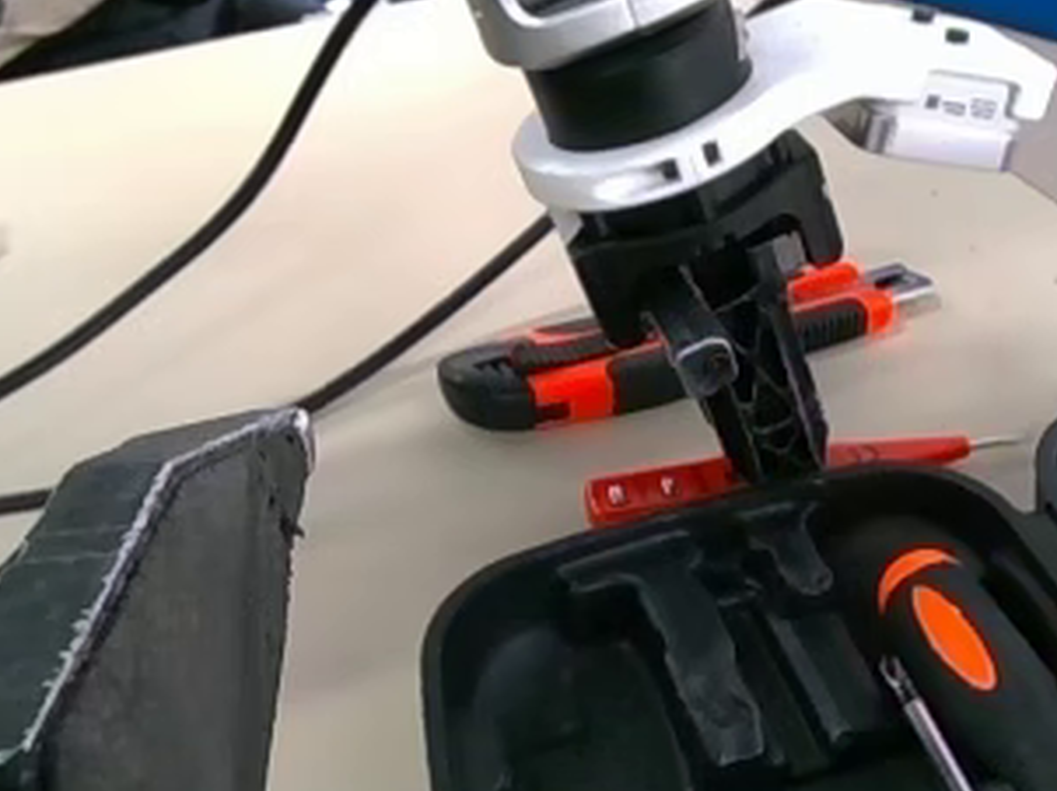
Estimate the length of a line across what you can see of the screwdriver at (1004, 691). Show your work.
Real size ≈ 2.6 cm
Edges: (939, 735), (1044, 666)
Apparent size = √((1044 − 939)² + (735 − 666)²) = 126 px
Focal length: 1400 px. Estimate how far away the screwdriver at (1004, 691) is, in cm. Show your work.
Depth = focal length × real size ÷ apparent size = 1400 × 2.6 ÷ 126 = 28.9 cm
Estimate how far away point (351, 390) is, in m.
0.41
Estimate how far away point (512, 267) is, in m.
0.46
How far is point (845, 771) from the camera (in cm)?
28.6
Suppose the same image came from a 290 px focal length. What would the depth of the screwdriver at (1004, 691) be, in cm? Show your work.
Depth = focal length × real size ÷ apparent size = 290 × 2.6 ÷ 126 = 6.0 cm
